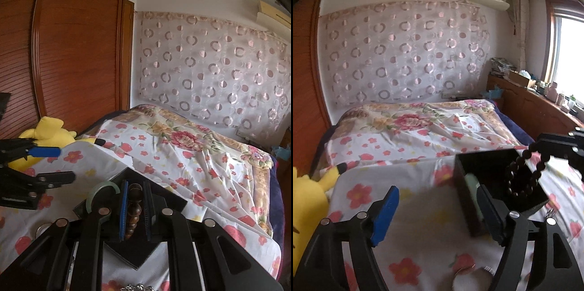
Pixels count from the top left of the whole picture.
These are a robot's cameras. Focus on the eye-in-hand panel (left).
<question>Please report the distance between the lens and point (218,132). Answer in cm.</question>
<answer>175.9 centimetres</answer>
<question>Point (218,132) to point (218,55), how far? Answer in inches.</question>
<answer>41.2 inches</answer>
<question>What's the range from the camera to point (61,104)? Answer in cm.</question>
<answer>72.8 centimetres</answer>
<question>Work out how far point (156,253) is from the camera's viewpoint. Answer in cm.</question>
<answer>17.0 centimetres</answer>
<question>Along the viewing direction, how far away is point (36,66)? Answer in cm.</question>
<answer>46.3 centimetres</answer>
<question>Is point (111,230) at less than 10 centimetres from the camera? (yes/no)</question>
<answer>yes</answer>
